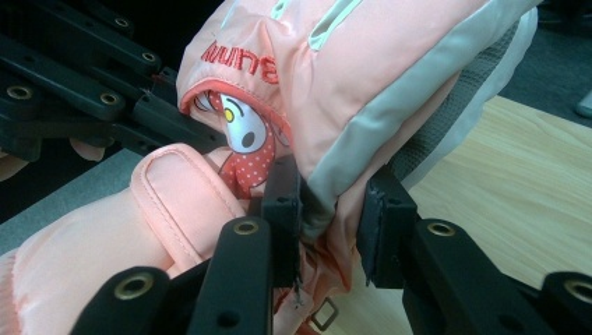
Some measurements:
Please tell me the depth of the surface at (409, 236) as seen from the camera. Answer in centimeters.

It's roughly 7 centimeters from the lens.

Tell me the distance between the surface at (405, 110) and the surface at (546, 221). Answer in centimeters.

I'd say 31 centimeters.

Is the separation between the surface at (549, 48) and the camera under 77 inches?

yep

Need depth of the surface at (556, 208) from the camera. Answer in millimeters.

293 millimeters from the camera.

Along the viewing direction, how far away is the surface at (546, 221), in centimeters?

Close to 29 centimeters.

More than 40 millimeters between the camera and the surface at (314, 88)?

yep

